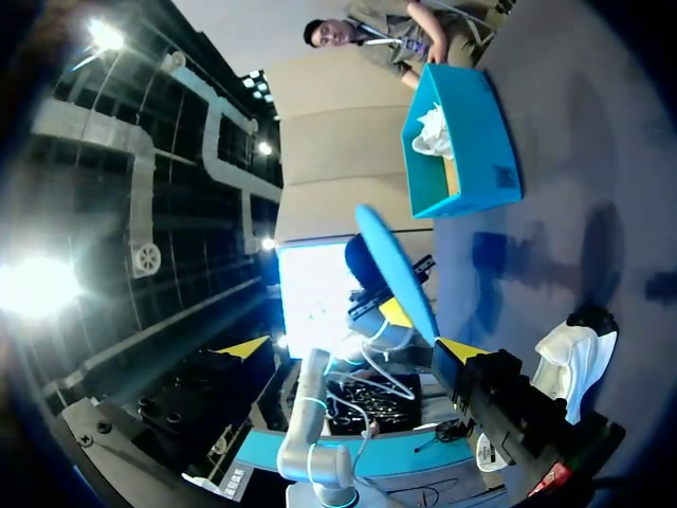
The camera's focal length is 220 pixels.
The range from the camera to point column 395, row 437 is 2.09 m.
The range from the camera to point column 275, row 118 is 4.40 m.
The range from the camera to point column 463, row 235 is 0.61 m.
